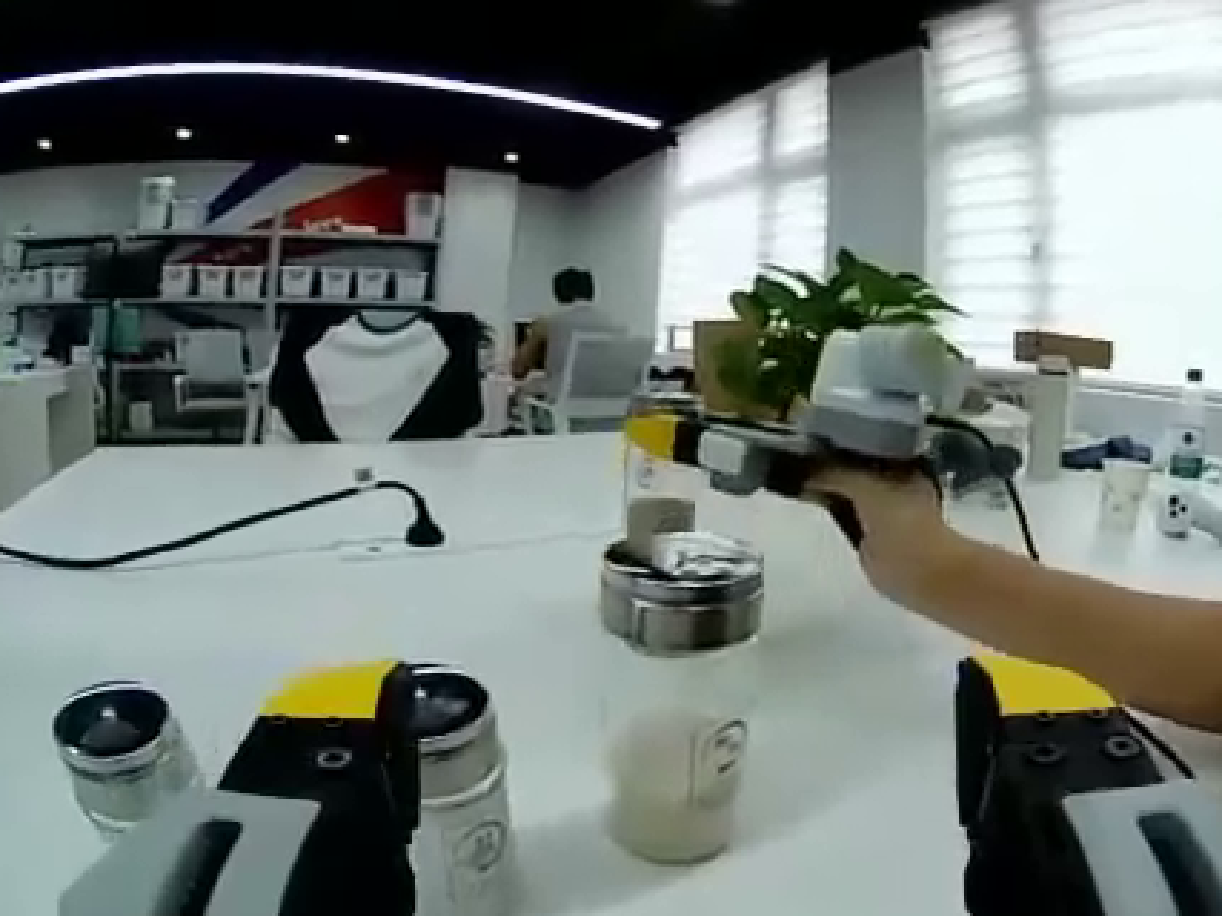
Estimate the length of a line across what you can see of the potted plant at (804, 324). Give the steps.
Real size ≈ 31.6 cm
Edge pixels: (719, 378), (889, 272)
Size in pixels = √((889 - 719)² + (378 - 272)²) = 200 px
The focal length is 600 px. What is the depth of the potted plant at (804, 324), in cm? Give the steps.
Distance = focal length × real size / size in pixels = 600 × 31.6 / 200 = 94.8 cm
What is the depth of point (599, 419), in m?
2.798
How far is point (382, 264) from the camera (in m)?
4.466
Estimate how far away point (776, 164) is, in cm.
342.3
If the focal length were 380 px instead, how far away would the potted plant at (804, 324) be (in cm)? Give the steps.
Distance = focal length × real size / size in pixels = 380 × 31.6 / 200 = 60.0 cm
